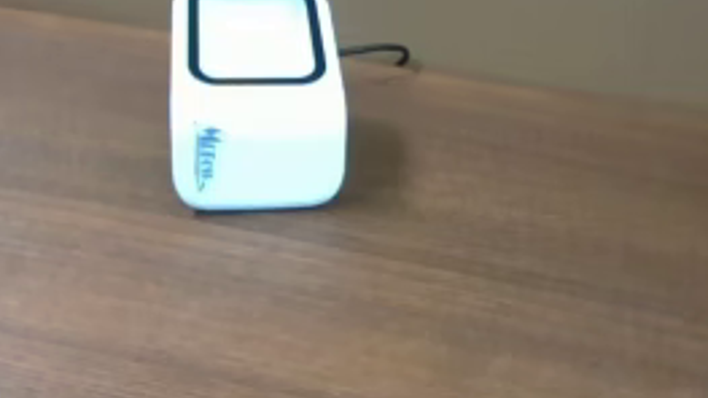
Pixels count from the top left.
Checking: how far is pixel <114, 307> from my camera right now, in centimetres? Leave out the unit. 39.9
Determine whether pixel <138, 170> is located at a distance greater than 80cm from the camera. nope
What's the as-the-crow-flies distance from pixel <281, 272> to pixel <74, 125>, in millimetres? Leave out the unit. 193
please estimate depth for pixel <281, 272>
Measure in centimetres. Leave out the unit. 42.5
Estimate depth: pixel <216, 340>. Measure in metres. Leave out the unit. 0.385
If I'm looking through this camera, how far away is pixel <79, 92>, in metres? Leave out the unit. 0.574
